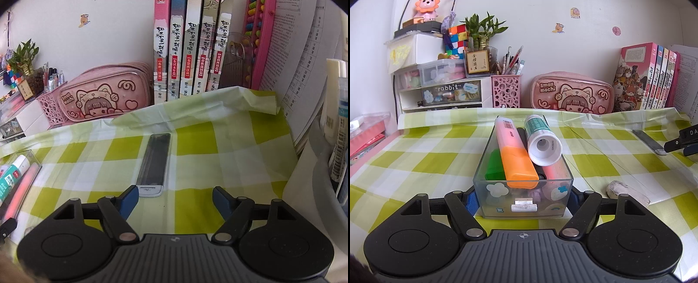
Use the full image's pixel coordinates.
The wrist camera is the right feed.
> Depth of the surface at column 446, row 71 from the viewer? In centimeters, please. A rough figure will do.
From the viewpoint of this photo, the surface at column 446, row 71 is 30 cm away.
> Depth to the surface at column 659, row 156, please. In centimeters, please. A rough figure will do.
The surface at column 659, row 156 is at a depth of 22 cm.
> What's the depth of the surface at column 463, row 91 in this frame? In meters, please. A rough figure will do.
The surface at column 463, row 91 sits 0.31 m from the camera.
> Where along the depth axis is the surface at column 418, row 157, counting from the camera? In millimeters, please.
The z-distance from the camera to the surface at column 418, row 157 is 221 mm.
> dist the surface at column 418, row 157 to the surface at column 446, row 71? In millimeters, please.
The actual distance between the surface at column 418, row 157 and the surface at column 446, row 71 is close to 201 mm.
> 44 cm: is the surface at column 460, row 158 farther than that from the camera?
no
